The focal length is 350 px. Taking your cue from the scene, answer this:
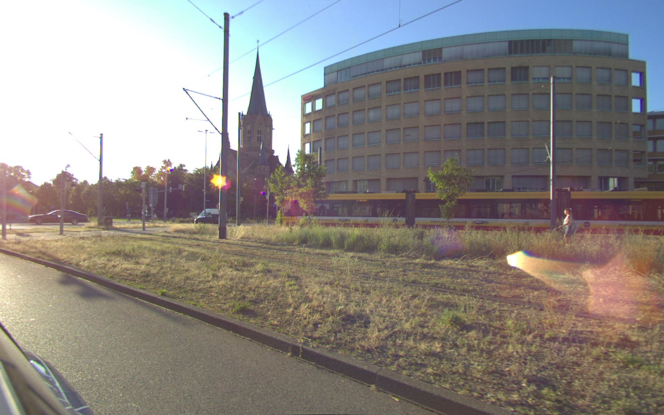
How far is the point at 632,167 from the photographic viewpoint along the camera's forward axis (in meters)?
45.5

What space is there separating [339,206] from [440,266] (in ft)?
83.7

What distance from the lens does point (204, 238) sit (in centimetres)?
1816

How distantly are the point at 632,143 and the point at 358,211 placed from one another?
40.2m

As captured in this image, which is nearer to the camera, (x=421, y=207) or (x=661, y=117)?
(x=421, y=207)

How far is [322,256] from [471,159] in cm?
4114

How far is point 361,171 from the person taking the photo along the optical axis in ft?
173

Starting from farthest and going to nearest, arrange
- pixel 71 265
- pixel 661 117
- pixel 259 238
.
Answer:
pixel 661 117
pixel 259 238
pixel 71 265

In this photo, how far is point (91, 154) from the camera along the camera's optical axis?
87.3ft

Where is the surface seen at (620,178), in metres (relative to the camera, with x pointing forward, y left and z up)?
(46.14, -39.29, 3.64)

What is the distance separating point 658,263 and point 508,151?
1677 inches

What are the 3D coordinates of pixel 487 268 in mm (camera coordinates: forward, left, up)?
(8466, -3934, -1471)

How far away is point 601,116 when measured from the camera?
45113 mm

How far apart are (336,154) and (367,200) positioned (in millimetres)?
25622

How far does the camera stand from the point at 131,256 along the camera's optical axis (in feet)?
32.8

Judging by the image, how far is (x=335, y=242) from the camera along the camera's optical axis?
518 inches

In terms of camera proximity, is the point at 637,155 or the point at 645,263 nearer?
the point at 645,263

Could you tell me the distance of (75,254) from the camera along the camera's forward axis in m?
10.0

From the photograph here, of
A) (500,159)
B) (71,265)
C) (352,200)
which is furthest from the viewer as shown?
(500,159)

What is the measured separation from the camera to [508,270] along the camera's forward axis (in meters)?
8.20

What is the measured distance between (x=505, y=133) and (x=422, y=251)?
41.9 metres

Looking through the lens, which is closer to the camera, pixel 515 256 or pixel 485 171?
pixel 515 256

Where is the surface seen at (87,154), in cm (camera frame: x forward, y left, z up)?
(2630, 1823, 386)
